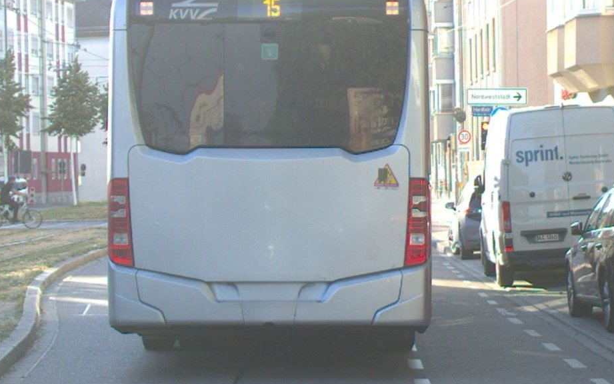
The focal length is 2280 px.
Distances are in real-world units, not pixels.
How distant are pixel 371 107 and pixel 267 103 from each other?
787 mm

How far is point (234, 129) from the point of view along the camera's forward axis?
56.8 ft

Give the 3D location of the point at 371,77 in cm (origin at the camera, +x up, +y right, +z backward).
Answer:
(87, 49, -1733)

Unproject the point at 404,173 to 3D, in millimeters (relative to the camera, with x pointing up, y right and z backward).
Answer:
(143, 732, -17206)

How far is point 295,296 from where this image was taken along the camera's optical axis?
1733cm

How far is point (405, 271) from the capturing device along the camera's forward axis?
17.3 metres

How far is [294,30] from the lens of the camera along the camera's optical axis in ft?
56.8

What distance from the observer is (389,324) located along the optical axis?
17328 mm

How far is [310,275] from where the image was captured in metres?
17.3

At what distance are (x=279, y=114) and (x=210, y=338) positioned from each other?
228 centimetres

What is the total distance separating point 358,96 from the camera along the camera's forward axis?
17313 millimetres

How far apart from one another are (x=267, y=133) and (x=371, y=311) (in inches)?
61.1

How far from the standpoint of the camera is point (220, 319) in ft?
56.9

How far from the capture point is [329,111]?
681 inches

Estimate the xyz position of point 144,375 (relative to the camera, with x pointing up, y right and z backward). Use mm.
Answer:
(-1438, -1288, -18098)

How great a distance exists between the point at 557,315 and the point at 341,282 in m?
9.27
